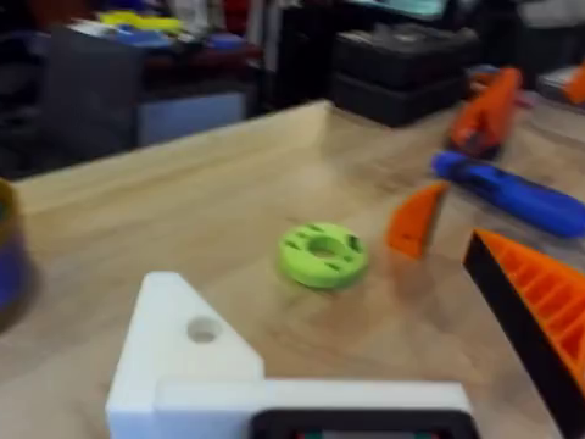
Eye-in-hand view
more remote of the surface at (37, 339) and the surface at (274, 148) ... surface at (274, 148)
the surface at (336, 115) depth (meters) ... 0.82
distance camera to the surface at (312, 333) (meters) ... 0.38
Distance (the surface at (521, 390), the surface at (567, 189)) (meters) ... 0.38
